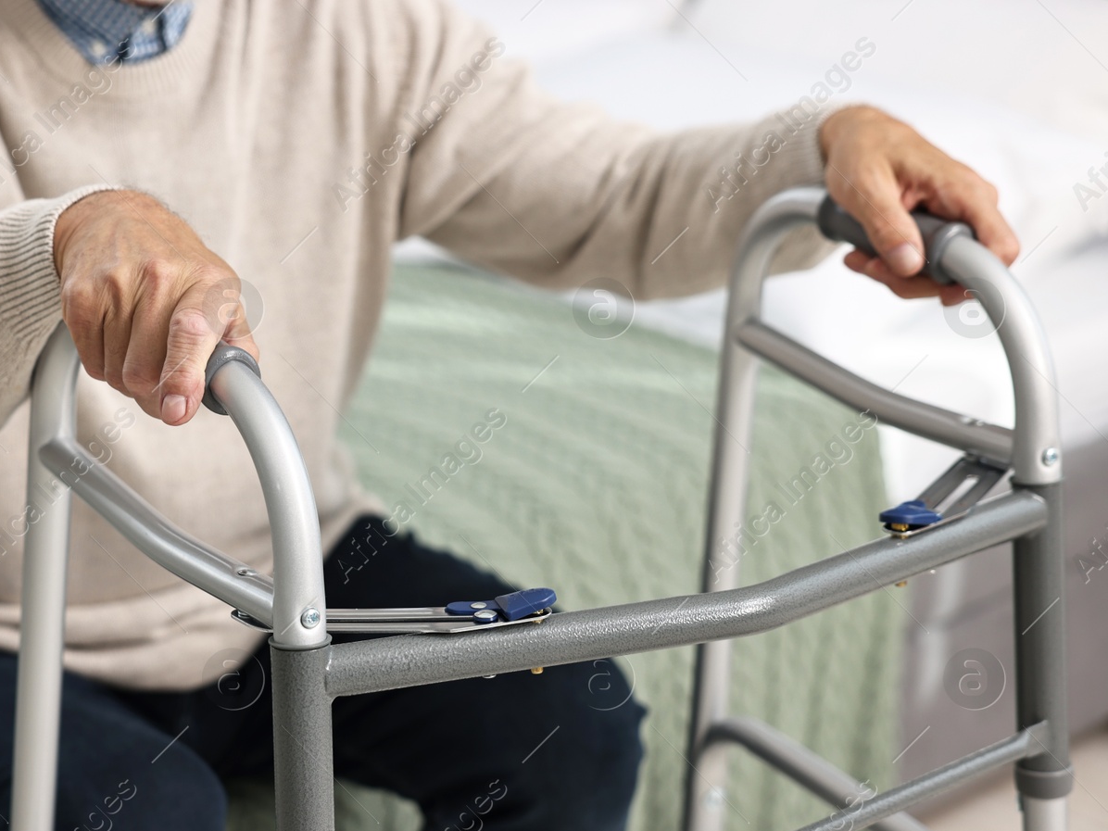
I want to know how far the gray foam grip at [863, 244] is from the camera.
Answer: About 1.44 m.
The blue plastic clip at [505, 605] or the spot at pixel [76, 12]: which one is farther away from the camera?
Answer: The spot at pixel [76, 12].
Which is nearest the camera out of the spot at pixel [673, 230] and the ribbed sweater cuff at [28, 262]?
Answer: The ribbed sweater cuff at [28, 262].
